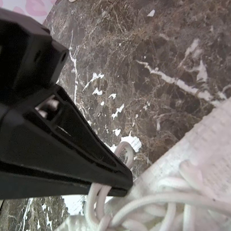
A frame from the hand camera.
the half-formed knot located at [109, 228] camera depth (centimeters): 9.9
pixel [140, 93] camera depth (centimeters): 20.8
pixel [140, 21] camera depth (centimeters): 25.1
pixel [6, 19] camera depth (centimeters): 8.5
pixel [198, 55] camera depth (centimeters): 17.2
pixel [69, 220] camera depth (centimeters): 11.8
